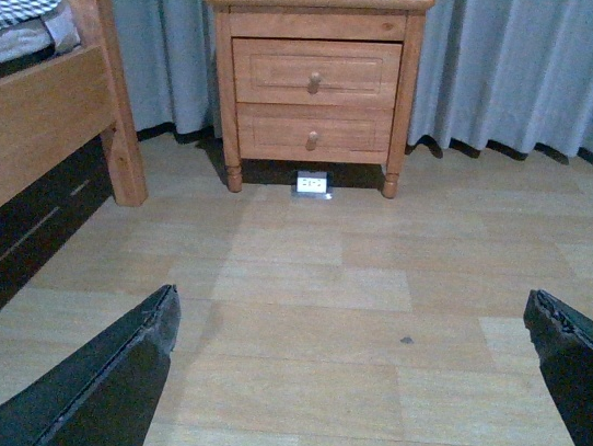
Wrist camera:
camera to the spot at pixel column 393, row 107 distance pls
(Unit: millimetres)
It's roughly 999 mm from the lens.

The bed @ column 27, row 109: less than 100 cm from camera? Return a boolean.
true

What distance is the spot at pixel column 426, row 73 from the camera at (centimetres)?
Estimated at 123.2 cm.

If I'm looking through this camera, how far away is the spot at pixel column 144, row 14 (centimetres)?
That's 122.0 cm.

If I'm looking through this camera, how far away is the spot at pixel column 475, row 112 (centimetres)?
Roughly 126.8 cm from the viewpoint.

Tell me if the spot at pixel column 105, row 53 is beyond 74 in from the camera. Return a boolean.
false

